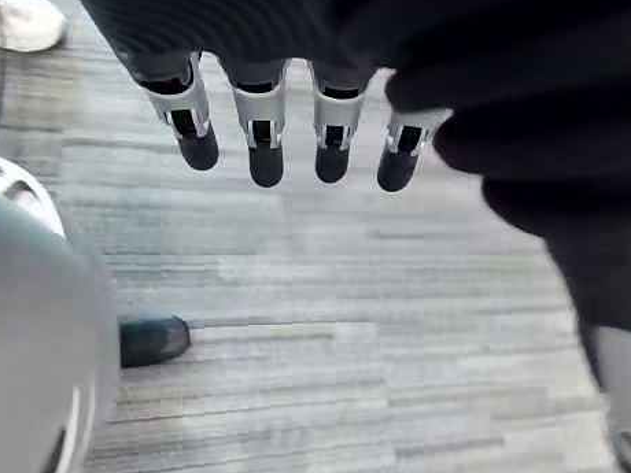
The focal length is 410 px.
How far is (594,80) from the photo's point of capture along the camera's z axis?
0.063 meters

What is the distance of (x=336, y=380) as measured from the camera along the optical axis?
0.599 m

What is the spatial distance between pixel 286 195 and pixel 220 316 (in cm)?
22.0

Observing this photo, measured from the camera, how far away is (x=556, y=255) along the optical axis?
94 mm

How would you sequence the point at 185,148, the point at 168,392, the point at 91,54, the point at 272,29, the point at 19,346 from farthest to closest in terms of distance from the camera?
the point at 91,54 > the point at 168,392 > the point at 19,346 > the point at 185,148 > the point at 272,29

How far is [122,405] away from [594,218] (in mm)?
595

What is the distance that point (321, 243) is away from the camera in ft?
2.202

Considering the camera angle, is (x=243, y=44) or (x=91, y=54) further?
(x=91, y=54)

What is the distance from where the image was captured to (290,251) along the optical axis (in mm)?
657

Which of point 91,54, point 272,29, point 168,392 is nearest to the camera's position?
point 272,29

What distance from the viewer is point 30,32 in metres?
0.691

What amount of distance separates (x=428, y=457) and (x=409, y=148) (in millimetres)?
553

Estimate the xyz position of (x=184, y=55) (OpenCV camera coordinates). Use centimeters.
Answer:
(-3.0, -4.2, 10.0)

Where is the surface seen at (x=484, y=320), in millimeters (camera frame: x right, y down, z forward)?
(288, 142, 677)

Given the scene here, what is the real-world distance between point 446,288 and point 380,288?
0.118m

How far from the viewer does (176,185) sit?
660 millimetres

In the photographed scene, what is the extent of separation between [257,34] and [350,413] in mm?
589

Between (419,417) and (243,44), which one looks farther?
(419,417)

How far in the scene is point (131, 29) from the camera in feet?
0.278

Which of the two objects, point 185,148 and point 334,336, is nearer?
point 185,148

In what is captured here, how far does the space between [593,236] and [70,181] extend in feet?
2.275

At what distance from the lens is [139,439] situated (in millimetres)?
532

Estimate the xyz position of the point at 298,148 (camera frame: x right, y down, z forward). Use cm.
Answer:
(-2.8, -15.2, 72.4)
